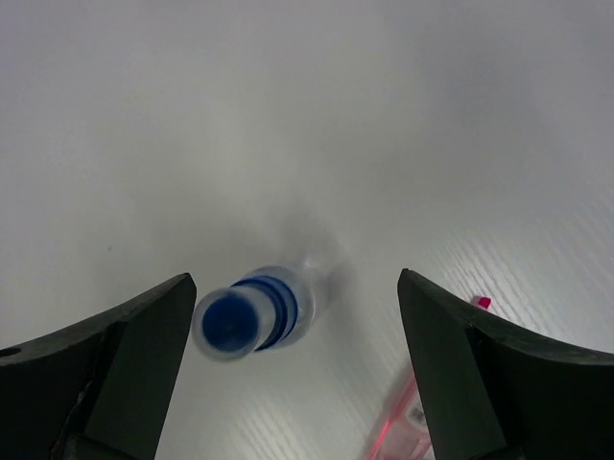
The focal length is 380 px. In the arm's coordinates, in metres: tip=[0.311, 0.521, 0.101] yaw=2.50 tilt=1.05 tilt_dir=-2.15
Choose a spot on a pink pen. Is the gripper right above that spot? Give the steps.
Pink pen: pixel (408, 423)
Going straight down, the gripper lands at: (295, 281)
Gap right in the image ≈ 0.048 m
Gap up in the image ≈ -0.071 m
Image right, in the arm's axes = (cos(yaw), sin(yaw)) = (cos(2.50), sin(2.50)) = (-0.801, 0.598)
Image up, in the arm's axes = (-sin(yaw), cos(yaw)) = (-0.598, -0.801)
Move = gap right × image right + gap up × image up = 0.048 × (-0.801, 0.598) + (-0.071) × (-0.598, -0.801) = (0.004, 0.086) m
Target = tip + move = (0.311, 0.521) + (0.004, 0.086) = (0.315, 0.607) m
Length of the move = √(0.004² + 0.086²) = 0.086 m
Lined up (within 0.02 m)? 0.086 ≥ 0.02, so no
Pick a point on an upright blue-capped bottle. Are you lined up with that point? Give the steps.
Upright blue-capped bottle: pixel (254, 316)
Going straight down, the gripper lands at: (295, 281)
Gap right in the image ≈ -0.003 m
Gap up in the image ≈ -0.011 m
Image right, in the arm's axes = (cos(yaw), sin(yaw)) = (cos(2.50), sin(2.50)) = (-0.801, 0.598)
Image up, in the arm's axes = (-sin(yaw), cos(yaw)) = (-0.598, -0.801)
Move = gap right × image right + gap up × image up = -0.003 × (-0.801, 0.598) + (-0.011) × (-0.598, -0.801) = (0.009, 0.007) m
Target = tip + move = (0.311, 0.521) + (0.009, 0.007) = (0.320, 0.528) m
Length of the move = √(0.009² + 0.007²) = 0.011 m
Lined up (within 0.02 m)? 0.011 < 0.02, so yes
